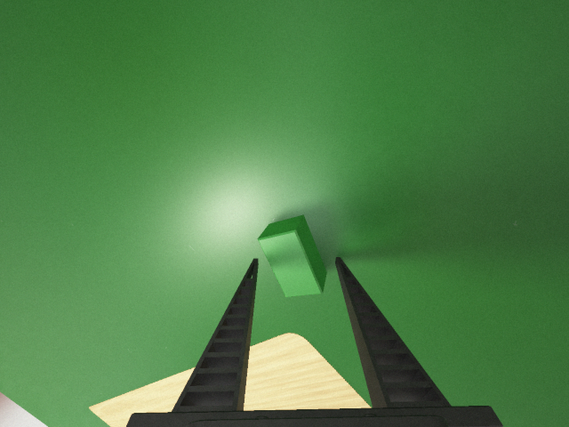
[request] Using depth, how far is pixel (65, 60) from the block at (293, 256)? Tell me briefly.
[reply] About 0.208 m, straight-line.
[request] Report the depth value at the block at (293, 256). Tell me briefly.
[reply] Somewhere near 0.139 m.
[request] Estimate the distance between the camera and pixel (306, 33). Tell me briefly.
[reply] It's roughly 0.109 m from the lens.
[request] Pixel (205, 40) is how far from the camera? Tell me briefly.
[reply] It's roughly 0.124 m from the lens.
[request] Let me know the depth of pixel (65, 60). Tell me briefly.
[reply] Approximately 0.156 m.
[request] Depth of pixel (131, 365) from the viewer? Tell me briefly.
[reply] That's 0.348 m.
[request] How far away does pixel (438, 31) sit from the point where this was shot? Tell me briefly.
[reply] Pixel (438, 31) sits about 0.096 m away.
[request] Work out how much farther pixel (156, 239) lies from the camera than pixel (404, 35) does. Tell me briefly.
[reply] My estimate is 0.107 m.
